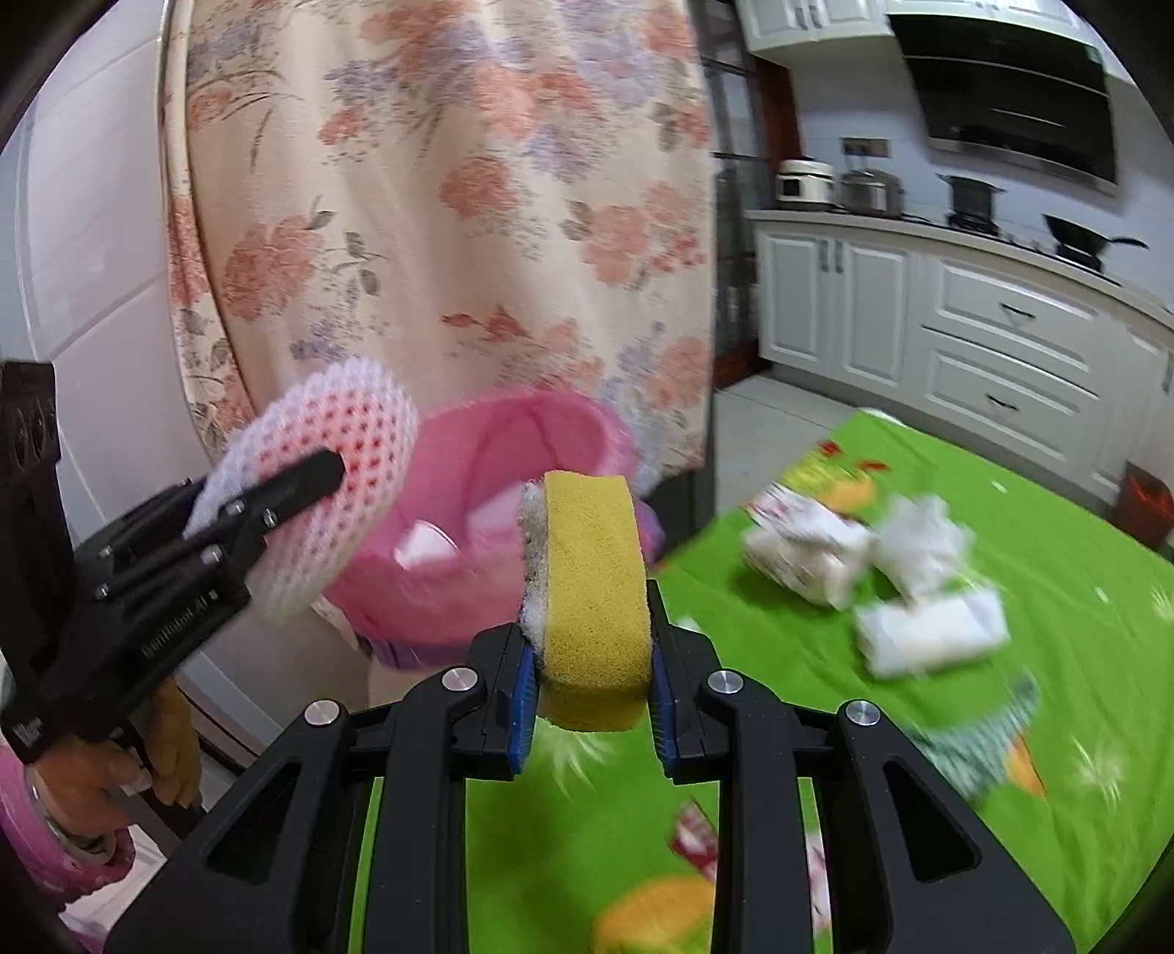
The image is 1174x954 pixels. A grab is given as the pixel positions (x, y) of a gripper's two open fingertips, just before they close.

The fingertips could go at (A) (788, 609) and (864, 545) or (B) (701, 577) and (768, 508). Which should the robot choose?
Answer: A

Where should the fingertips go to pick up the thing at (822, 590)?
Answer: [[736, 553], [872, 574]]

